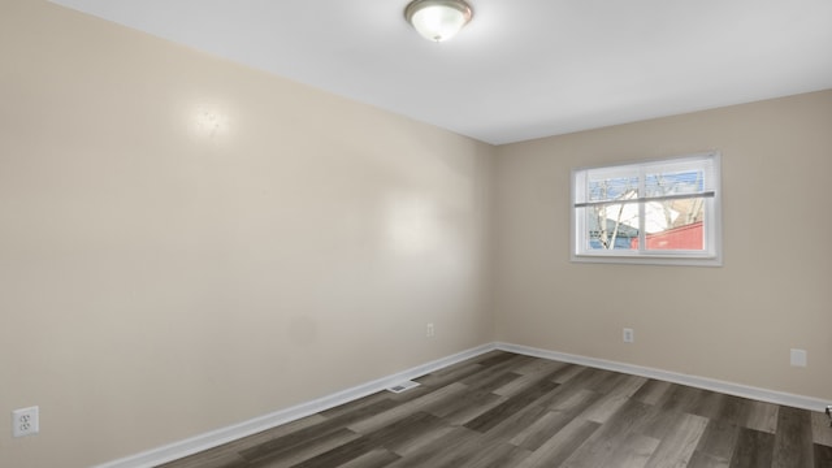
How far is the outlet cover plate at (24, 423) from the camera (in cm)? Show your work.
Edge pixels: (26, 407), (26, 435)
Actual size ≈ 13.0 cm
Size in pixels = 435 - 407 = 28 px
Focal length ≈ 420 px
Distance from the camera = focal length * actual size / size in pixels = 420 * 13.0 / 28 = 195.0 cm
